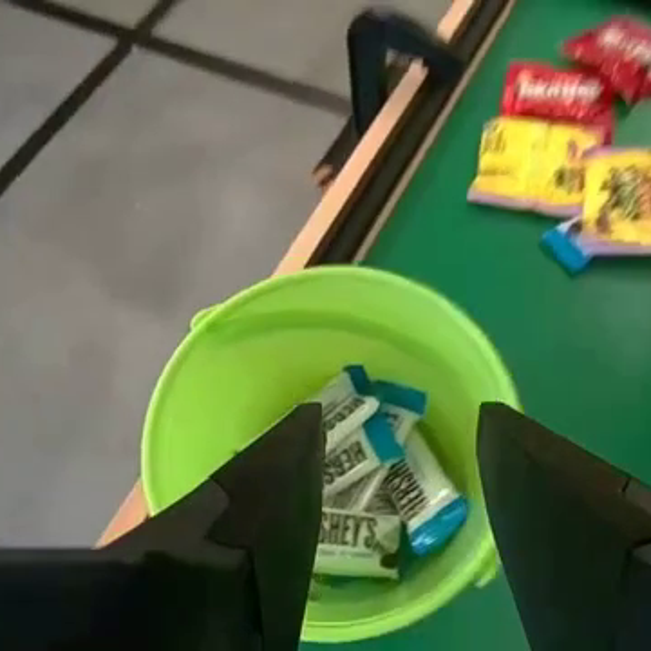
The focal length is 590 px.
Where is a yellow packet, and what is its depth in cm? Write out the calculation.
Pixel: (528, 178)
Endpoints: (480, 155), (583, 172)
Size in the image = √((583 − 480)² + (172 − 155)²) = 104 px
Real size ≈ 7.0 cm
Distance from the camera = focal length × real size / size in the image = 590 × 7.0 / 104 = 39.7 cm
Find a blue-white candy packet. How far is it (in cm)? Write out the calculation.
Pixel: (429, 500)
Endpoints: (399, 507), (445, 475)
Size in the image = √((445 − 399)² + (507 − 475)²) = 56 px
Real size ≈ 2.7 cm
Distance from the camera = focal length × real size / size in the image = 590 × 2.7 / 56 = 28.4 cm
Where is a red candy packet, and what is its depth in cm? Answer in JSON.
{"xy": [646, 66], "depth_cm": 42.8}
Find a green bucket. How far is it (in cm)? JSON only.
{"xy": [328, 317], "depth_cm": 27.9}
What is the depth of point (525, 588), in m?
0.085
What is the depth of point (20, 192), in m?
1.601
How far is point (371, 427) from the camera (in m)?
0.290
